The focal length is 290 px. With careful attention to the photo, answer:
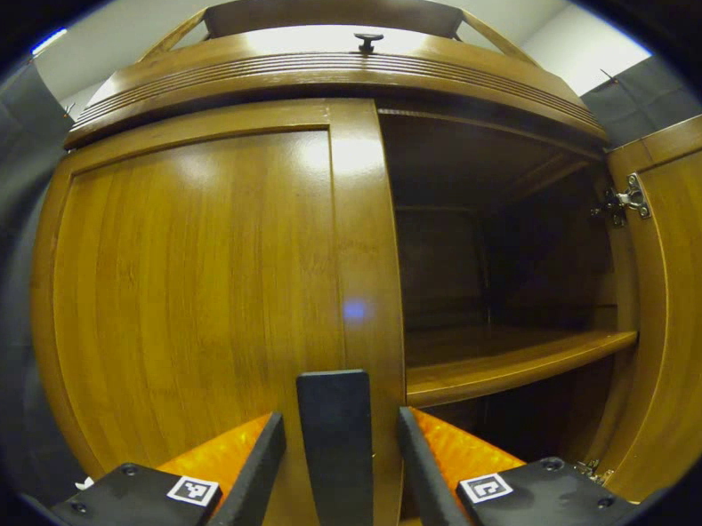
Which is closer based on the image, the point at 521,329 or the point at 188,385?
the point at 188,385

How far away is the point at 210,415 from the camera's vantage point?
128mm

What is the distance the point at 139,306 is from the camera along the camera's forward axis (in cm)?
13.4

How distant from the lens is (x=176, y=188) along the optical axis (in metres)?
0.15

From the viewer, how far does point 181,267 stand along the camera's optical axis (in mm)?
142

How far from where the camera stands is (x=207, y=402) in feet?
0.42

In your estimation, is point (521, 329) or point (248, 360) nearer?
point (248, 360)

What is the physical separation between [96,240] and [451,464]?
0.24m

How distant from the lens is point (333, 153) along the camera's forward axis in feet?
0.53

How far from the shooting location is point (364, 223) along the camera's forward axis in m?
0.15

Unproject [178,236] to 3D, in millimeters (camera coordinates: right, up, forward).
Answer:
(-100, 20, 144)

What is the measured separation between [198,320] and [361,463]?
0.12 m

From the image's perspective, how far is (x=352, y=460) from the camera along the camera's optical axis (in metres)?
0.10

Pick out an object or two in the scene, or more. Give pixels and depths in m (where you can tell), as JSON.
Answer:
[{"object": "metal hinge", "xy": [625, 202]}, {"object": "shoe cabinet", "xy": [334, 76], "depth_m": 0.164}, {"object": "wooden shelf", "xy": [513, 362], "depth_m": 0.187}]

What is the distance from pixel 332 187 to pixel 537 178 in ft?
0.93

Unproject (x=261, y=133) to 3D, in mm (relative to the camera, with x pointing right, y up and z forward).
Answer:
(-56, 97, 160)

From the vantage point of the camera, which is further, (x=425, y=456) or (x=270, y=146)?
(x=270, y=146)

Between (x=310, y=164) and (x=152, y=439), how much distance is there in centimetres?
22.7
